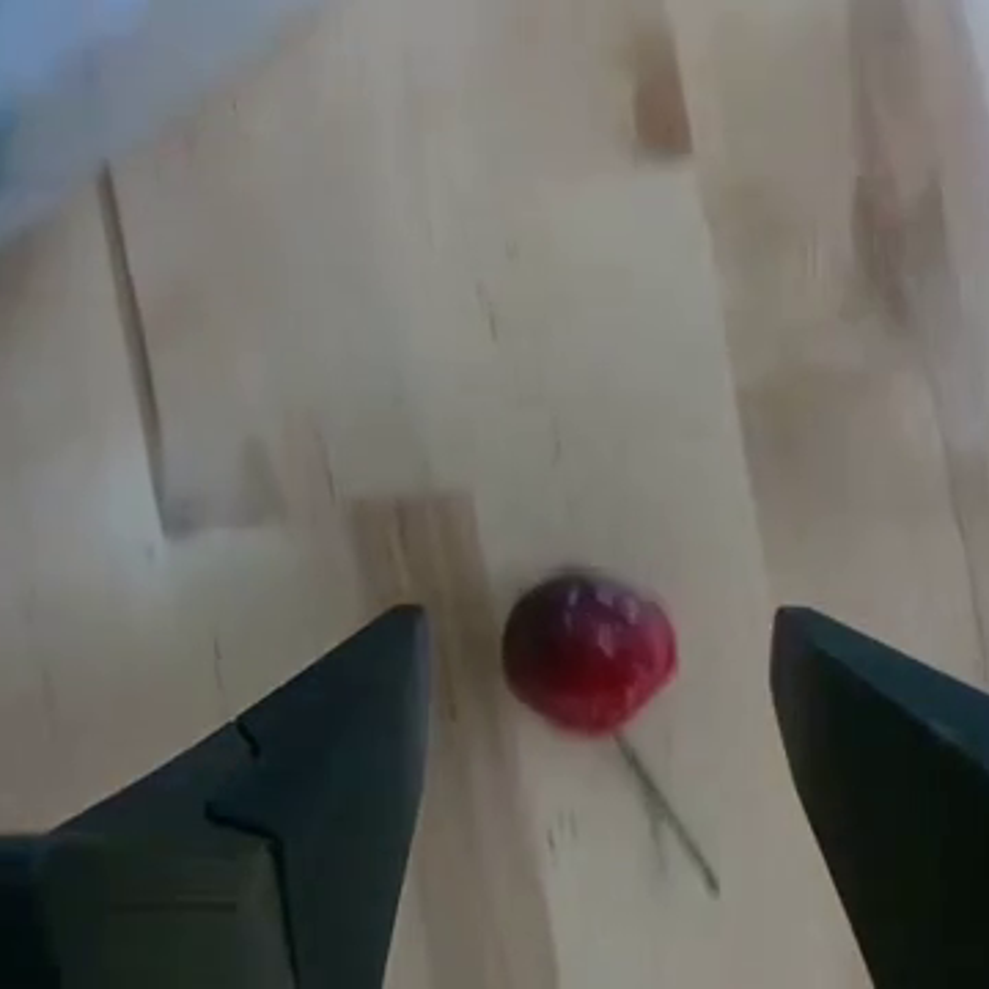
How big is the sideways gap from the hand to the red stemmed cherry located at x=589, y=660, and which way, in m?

0.004 metres left

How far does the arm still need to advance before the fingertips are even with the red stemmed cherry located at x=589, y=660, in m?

approximately 0.017 metres

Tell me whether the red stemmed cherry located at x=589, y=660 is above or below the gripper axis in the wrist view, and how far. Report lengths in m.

0.012 metres down

